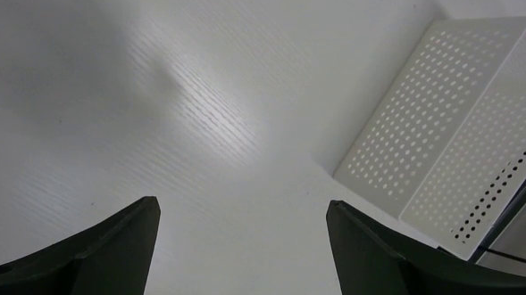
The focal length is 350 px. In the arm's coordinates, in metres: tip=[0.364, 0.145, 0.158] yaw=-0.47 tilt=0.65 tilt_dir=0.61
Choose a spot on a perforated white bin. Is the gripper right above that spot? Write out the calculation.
Perforated white bin: at (437, 134)
Where the gripper would land: (173, 127)
Gap right in the picture ~ 0.212 m
Gap up in the picture ~ -0.004 m
Picture right, in the arm's axes = (cos(yaw), sin(yaw)) = (cos(-0.47), sin(-0.47)) = (0.892, -0.453)
Picture up, in the arm's axes = (-sin(yaw), cos(yaw)) = (0.453, 0.892)
Move = gap right * picture right + gap up * picture up = 0.212 * (0.892, -0.453) + (-0.004) * (0.453, 0.892) = (0.187, -0.100) m
Goal = tip + move = (0.364, 0.145) + (0.187, -0.100) = (0.551, 0.045) m
Distance to move = sqrt(0.187**2 + (-0.100)**2) = 0.212 m
Lined up (within 0.02 m)? 0.212 >= 0.02, so no
